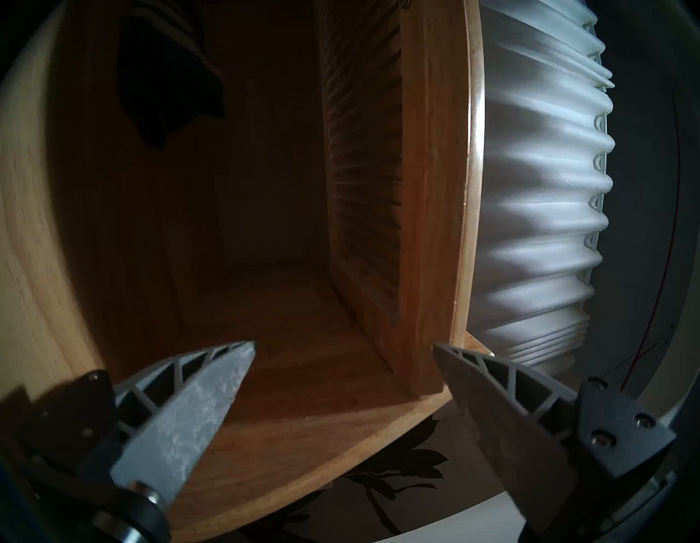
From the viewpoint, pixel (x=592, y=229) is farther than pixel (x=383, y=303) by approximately one hundred seventeen centimetres.
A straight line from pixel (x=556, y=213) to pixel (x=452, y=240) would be one hundred sixty-four centimetres long.
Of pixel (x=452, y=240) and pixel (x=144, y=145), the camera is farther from pixel (x=144, y=145).
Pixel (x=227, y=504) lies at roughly nine centimetres from the camera.
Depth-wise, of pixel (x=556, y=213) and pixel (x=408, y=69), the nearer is pixel (x=408, y=69).
